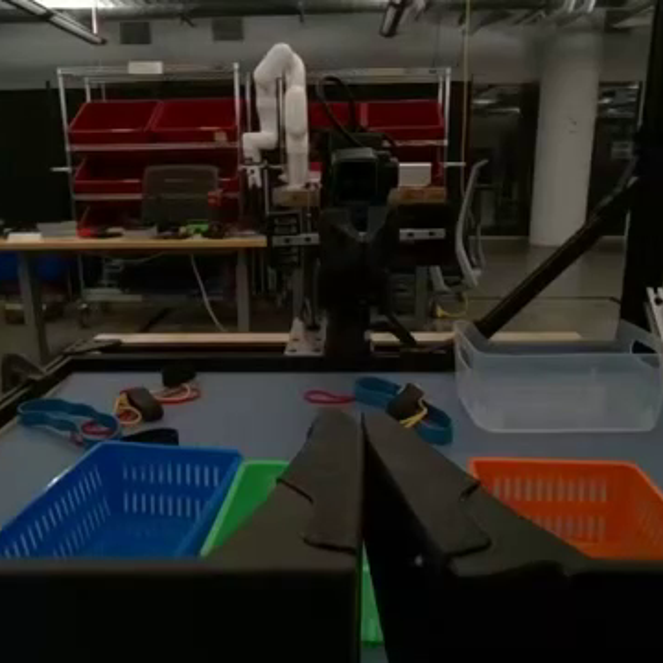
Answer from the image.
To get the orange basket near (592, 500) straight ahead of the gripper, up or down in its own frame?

down

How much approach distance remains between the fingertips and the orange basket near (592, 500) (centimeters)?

23.6 cm

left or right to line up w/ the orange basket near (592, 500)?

right

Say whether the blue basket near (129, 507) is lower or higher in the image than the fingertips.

lower

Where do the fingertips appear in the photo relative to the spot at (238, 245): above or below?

below

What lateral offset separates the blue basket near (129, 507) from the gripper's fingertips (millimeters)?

left: 150 mm

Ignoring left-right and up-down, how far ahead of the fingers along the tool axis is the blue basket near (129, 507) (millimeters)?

279 mm

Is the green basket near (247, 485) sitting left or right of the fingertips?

left

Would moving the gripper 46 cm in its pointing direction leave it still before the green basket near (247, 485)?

no

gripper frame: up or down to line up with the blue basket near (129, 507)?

down

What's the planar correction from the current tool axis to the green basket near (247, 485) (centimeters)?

left: 5.7 cm / down: 17.6 cm

